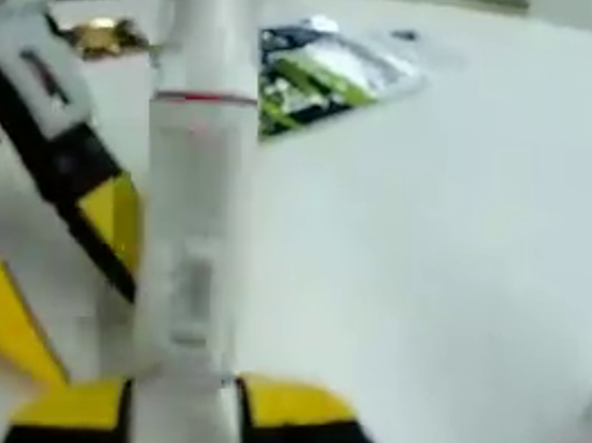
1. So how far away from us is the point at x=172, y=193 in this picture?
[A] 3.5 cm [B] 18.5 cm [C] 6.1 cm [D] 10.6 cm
D
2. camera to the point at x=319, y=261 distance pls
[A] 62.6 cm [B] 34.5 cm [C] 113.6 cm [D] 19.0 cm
D
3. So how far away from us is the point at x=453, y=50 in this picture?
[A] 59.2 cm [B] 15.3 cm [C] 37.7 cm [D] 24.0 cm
C
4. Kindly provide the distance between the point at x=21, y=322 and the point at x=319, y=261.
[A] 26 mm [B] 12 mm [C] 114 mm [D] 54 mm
C
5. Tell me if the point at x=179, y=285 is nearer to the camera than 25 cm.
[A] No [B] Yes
B
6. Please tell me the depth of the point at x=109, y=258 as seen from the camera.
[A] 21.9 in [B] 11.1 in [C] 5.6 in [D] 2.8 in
C
